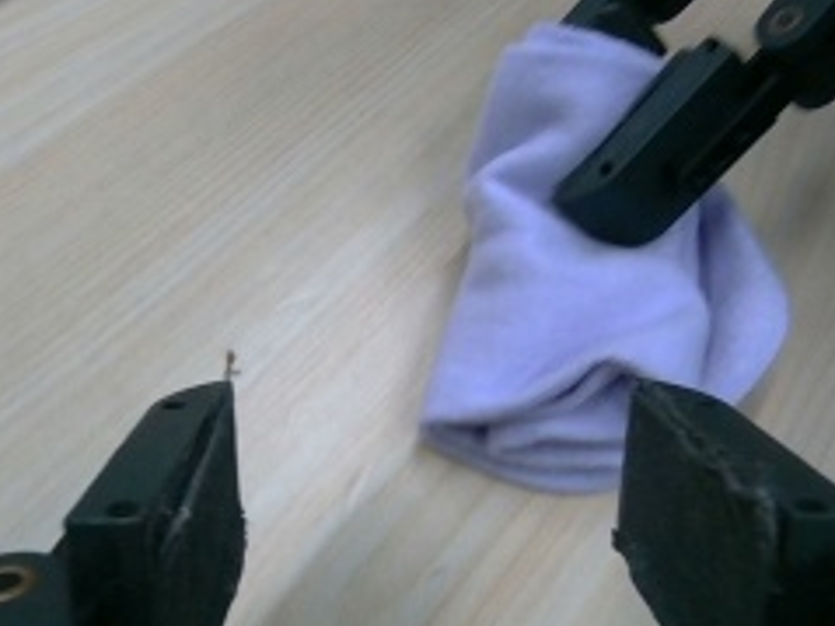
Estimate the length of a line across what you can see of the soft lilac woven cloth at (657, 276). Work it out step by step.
Physical size ≈ 6.8 cm
Edge pixels: (473, 242), (785, 301)
Size in pixels = √((785 - 473)² + (301 - 242)²) = 318 px
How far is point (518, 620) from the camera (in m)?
0.135
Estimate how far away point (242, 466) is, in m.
0.144
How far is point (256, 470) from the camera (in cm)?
14.3
